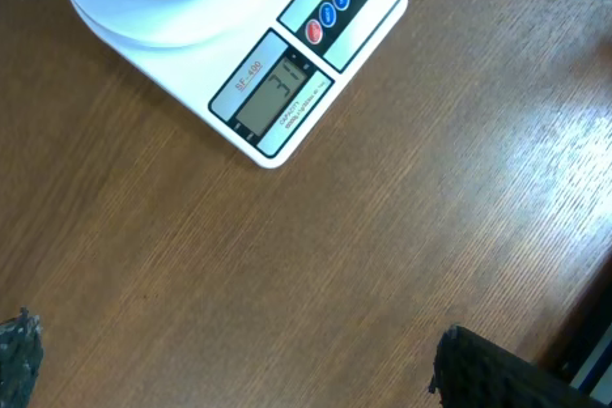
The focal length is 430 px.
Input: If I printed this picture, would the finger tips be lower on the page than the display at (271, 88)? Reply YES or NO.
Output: YES
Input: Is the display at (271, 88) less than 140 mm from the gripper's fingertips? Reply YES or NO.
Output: NO
